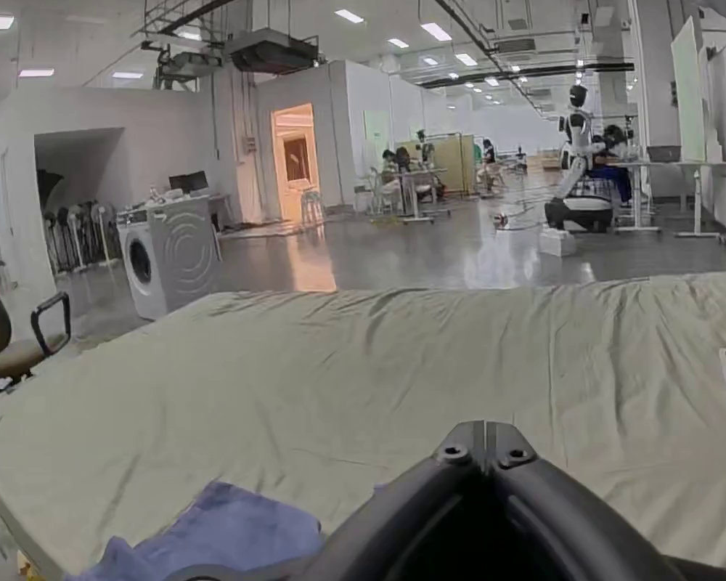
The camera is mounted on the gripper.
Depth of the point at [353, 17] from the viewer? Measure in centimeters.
Around 708.9 centimeters.
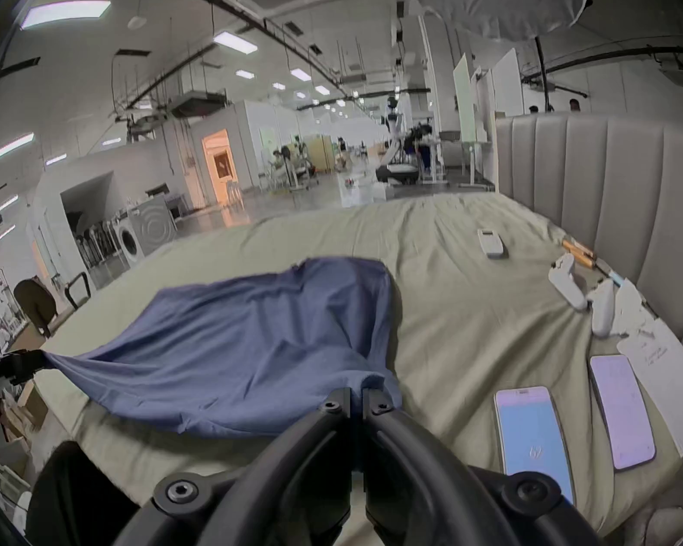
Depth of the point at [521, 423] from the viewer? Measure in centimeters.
Around 16.9 centimeters.
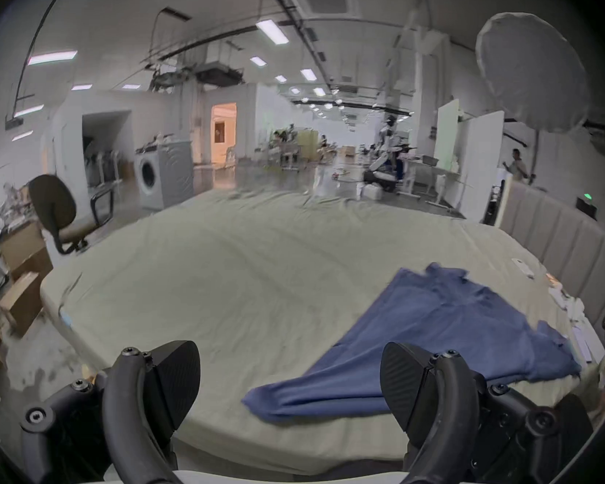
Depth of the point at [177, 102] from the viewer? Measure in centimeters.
Around 553.2 centimeters.
